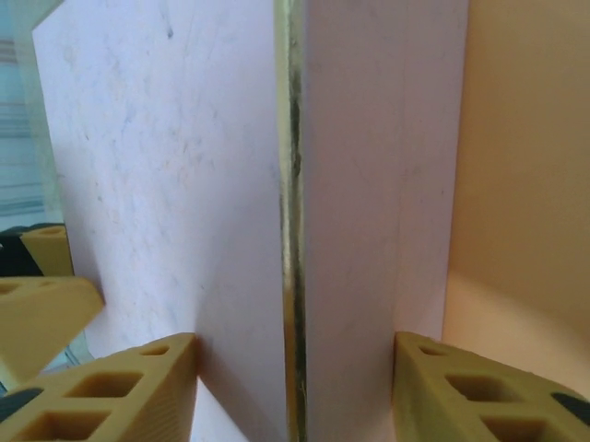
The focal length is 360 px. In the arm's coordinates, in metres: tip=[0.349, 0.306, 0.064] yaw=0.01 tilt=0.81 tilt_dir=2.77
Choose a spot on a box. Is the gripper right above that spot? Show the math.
Box: pixel (175, 175)
Where the gripper would land: (295, 349)
Error right in the image ≈ -0.021 m
Error up in the image ≈ 0.044 m
Image right, in the arm's axes = (cos(yaw), sin(yaw)) = (cos(0.01), sin(0.01)) = (1.000, 0.010)
Image up, in the arm's axes = (-sin(yaw), cos(yaw)) = (-0.010, 1.000)
Move = error right × image right + error up × image up = -0.021 × (1.000, 0.010) + 0.044 × (-0.010, 1.000) = (-0.021, 0.044) m
Target = tip + move = (0.349, 0.306) + (-0.021, 0.044) = (0.328, 0.350) m
Distance to move = √((-0.021)² + 0.044²) = 0.049 m
Lined up (within 0.02 m)? 0.049 ≥ 0.02, so no
